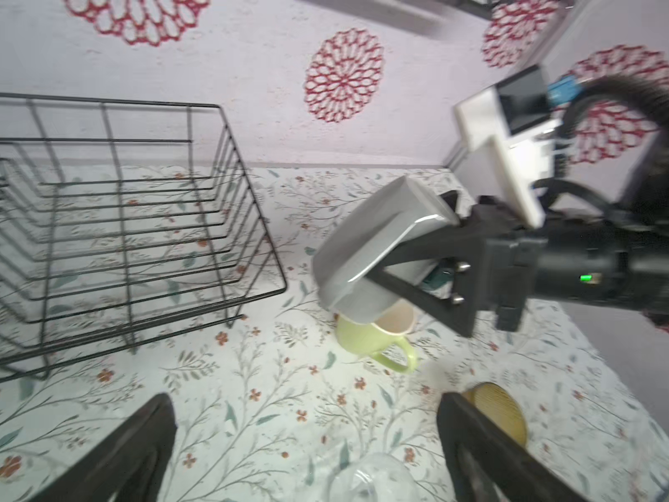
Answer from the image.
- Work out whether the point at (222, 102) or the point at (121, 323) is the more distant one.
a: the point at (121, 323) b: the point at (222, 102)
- b
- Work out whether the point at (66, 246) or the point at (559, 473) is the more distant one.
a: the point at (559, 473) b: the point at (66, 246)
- a
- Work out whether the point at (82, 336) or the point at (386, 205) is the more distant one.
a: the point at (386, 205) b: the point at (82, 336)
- b
